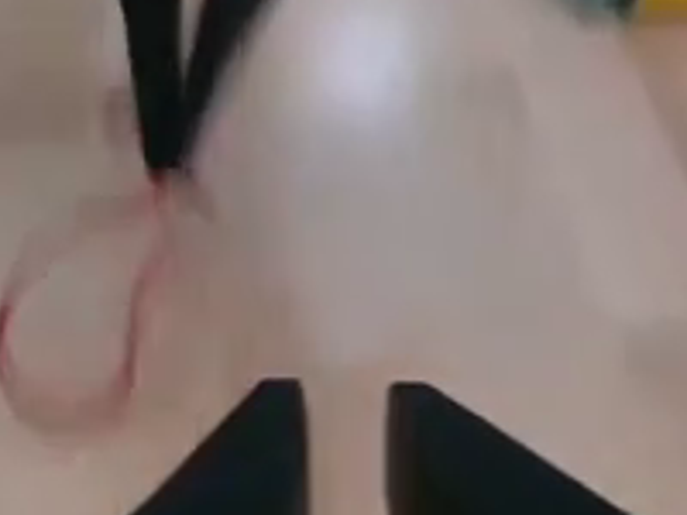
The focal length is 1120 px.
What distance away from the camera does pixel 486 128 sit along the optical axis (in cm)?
35.1

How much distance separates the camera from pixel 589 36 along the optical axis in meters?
0.40

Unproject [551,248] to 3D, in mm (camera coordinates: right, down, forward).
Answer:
(55, -2, 304)

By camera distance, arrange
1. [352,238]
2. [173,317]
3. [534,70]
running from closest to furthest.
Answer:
[173,317] < [352,238] < [534,70]

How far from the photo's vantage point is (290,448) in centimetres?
8.9

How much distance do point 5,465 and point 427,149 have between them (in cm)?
16.4

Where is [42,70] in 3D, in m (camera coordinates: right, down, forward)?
(-0.102, -0.063, 0.369)

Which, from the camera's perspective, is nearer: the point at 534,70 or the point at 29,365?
the point at 29,365

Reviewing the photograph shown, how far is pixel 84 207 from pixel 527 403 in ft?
0.44

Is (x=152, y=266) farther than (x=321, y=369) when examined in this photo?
Yes

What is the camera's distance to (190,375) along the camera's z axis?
258 millimetres

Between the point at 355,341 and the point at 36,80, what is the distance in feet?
0.53

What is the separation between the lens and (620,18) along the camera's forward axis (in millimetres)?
416

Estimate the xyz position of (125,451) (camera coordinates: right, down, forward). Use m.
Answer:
(-0.048, 0.042, 0.239)

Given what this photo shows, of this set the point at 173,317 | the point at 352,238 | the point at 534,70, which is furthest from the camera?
the point at 534,70

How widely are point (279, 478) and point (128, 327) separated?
7.61 inches

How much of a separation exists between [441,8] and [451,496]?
1.159 ft

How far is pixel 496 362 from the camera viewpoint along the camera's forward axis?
0.27 meters

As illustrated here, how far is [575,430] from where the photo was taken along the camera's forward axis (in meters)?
0.25

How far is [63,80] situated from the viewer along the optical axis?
0.36 m

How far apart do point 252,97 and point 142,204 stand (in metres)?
0.07

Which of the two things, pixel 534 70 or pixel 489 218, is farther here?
pixel 534 70

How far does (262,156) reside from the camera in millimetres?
333
